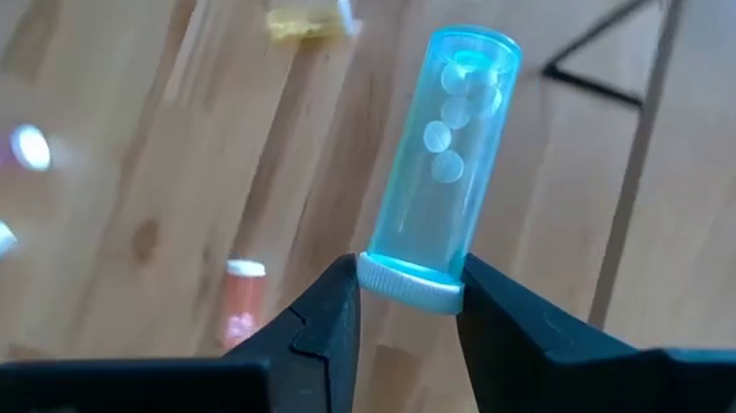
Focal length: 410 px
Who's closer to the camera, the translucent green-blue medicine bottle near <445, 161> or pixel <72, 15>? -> the translucent green-blue medicine bottle near <445, 161>
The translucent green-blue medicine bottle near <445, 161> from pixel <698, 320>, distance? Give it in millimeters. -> around 383 mm
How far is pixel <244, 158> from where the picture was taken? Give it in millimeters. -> around 326 mm
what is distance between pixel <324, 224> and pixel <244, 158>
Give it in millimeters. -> around 82 mm
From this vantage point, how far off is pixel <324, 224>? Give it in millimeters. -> around 330 mm
